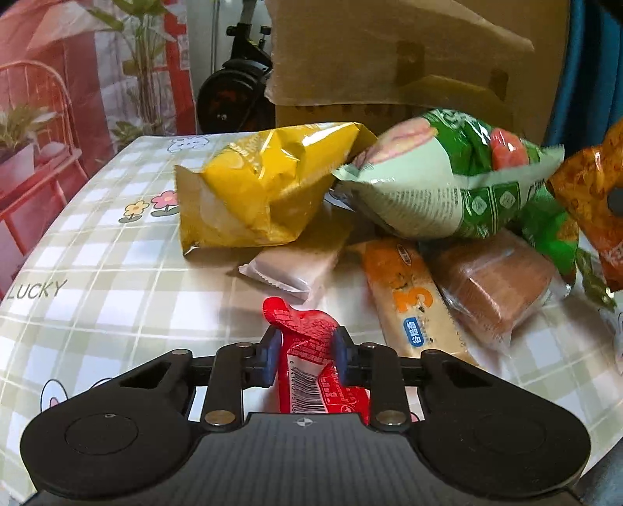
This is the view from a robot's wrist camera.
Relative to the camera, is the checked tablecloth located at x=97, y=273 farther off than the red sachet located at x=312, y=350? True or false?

True

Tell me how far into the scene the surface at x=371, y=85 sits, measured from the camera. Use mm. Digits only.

248

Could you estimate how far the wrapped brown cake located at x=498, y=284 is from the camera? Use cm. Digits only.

16.6

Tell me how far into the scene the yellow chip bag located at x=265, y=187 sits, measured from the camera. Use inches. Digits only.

6.3

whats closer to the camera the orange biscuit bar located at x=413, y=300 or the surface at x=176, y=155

orange biscuit bar located at x=413, y=300

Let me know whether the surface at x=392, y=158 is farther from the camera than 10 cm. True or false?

True

